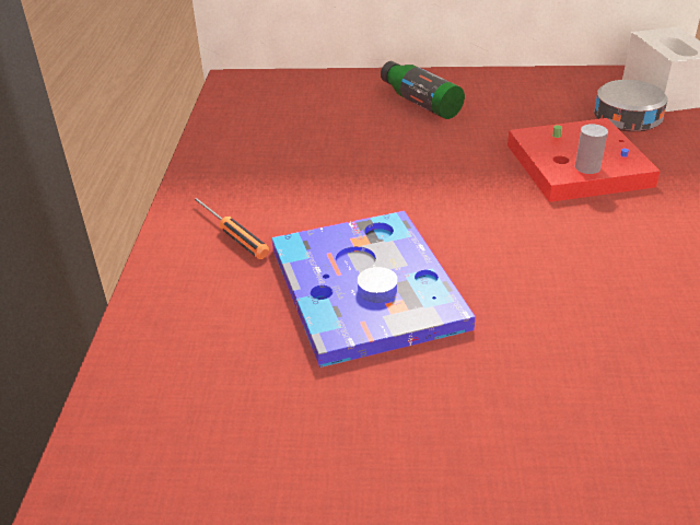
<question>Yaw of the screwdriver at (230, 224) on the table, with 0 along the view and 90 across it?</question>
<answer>38 degrees</answer>
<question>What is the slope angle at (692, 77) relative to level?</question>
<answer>90 degrees</answer>
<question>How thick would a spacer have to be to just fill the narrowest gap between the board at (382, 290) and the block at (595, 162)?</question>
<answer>6 in</answer>
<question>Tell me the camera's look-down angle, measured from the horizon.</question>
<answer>38 degrees</answer>
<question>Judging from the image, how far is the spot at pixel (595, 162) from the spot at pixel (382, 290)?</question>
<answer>12 in</answer>
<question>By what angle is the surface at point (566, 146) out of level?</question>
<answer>0 degrees</answer>
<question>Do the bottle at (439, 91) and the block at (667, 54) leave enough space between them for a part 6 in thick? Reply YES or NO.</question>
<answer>YES</answer>
